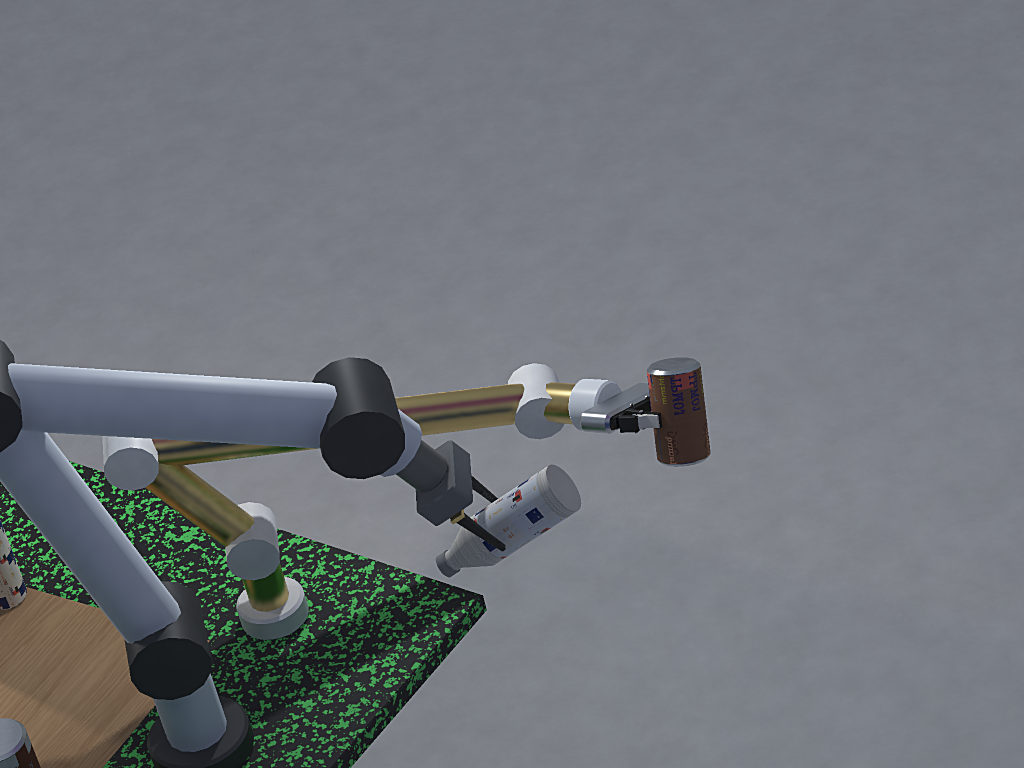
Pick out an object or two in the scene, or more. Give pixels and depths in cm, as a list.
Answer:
- can (679, 411): 412.3 cm

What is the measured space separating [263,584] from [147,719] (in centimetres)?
21.8

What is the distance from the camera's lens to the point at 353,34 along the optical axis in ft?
21.800

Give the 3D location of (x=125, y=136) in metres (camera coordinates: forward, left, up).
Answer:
(6.517, 0.740, 0.474)

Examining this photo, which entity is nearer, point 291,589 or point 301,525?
point 291,589

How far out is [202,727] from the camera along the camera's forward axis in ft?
13.280

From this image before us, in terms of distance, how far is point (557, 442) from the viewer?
5563mm

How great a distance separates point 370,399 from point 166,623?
380 mm

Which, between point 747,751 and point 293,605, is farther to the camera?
point 747,751

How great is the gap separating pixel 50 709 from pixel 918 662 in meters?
1.412

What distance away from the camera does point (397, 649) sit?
419.1cm

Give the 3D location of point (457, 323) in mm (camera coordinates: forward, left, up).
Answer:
(5862, 94, 104)

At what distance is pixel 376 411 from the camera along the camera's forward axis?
3800mm

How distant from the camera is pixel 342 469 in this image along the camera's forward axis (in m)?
3.837

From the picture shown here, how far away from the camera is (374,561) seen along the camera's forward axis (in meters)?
4.327

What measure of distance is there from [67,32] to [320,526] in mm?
1740

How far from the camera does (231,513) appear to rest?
4.150 metres
